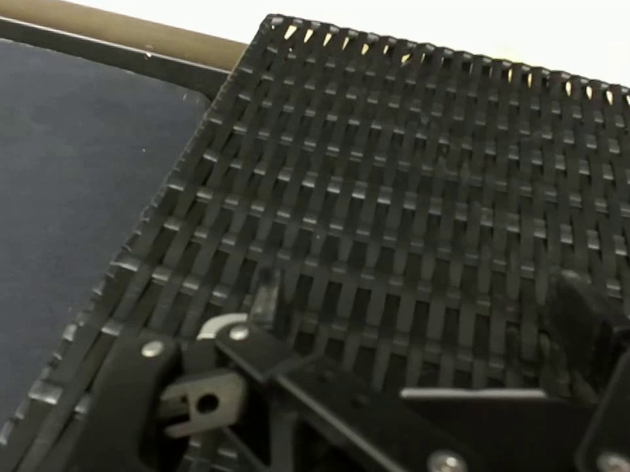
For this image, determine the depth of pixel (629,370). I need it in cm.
Depth: 9.5 cm.
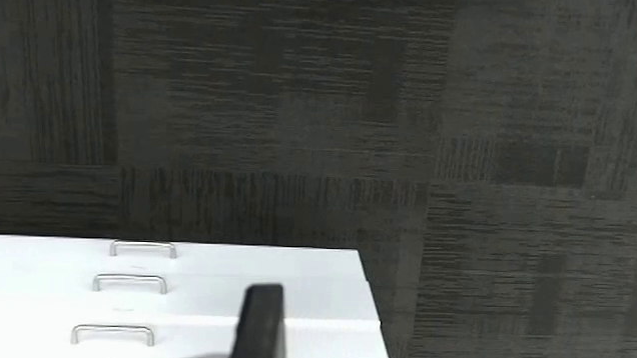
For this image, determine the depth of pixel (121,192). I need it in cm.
Depth: 147.9 cm.
